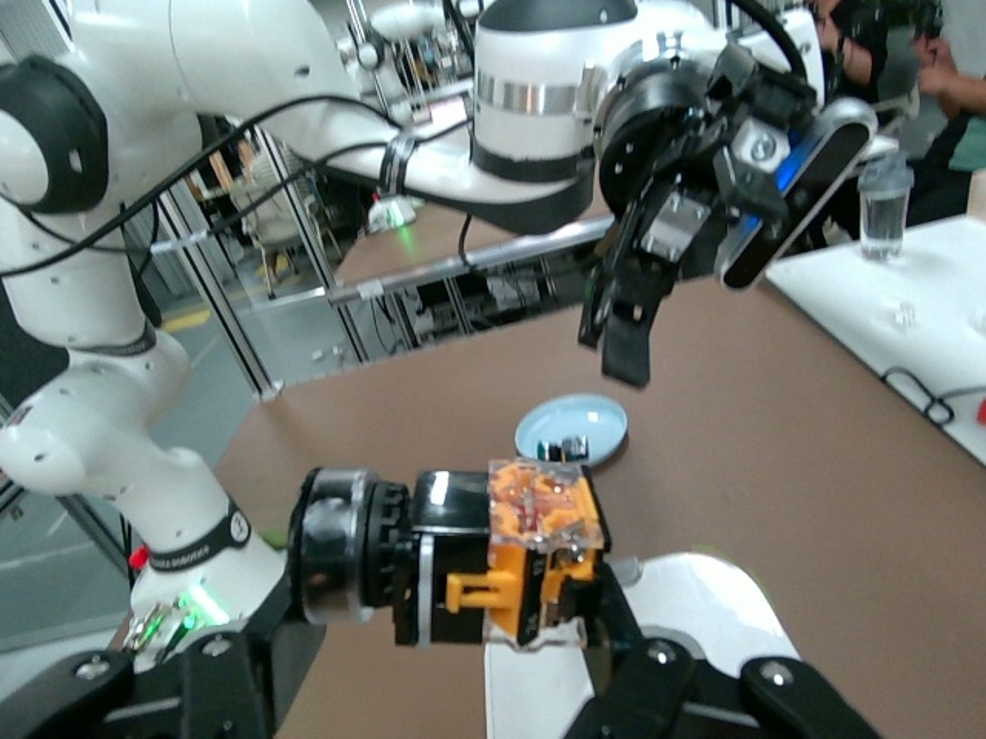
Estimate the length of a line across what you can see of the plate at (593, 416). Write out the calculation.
Actual size ≈ 17.9 cm
Opposite edges: (521, 421), (625, 434)
Size in pixels = √((625 - 521)² + (434 - 421)²) = 105 px
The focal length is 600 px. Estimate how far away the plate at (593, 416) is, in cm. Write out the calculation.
Distance from the camera = focal length · actual size / size in pixels = 600 · 17.9 / 105 = 102.3 cm
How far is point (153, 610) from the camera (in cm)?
77.8
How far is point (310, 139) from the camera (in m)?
0.474
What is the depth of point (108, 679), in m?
0.099
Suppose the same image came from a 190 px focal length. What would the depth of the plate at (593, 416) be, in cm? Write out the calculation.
Distance from the camera = focal length · actual size / size in pixels = 190 · 17.9 / 105 = 32.4 cm
